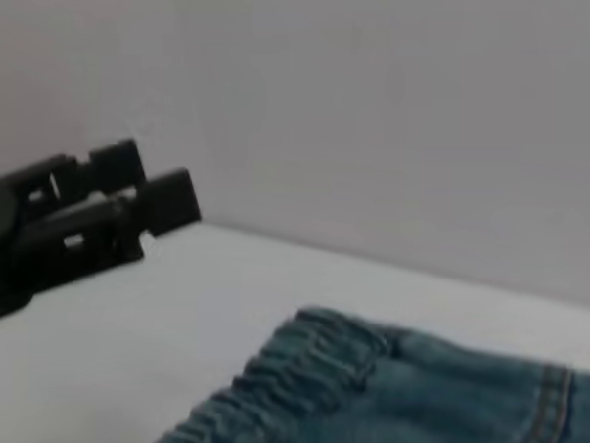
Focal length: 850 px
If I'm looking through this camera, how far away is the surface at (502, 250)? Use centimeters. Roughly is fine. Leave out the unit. 46
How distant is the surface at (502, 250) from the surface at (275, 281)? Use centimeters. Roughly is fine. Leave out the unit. 14
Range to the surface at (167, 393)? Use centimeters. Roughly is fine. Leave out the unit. 42
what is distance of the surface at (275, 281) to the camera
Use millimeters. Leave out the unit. 525
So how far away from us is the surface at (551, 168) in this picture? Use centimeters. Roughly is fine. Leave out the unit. 41
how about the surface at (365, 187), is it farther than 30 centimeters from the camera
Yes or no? Yes.
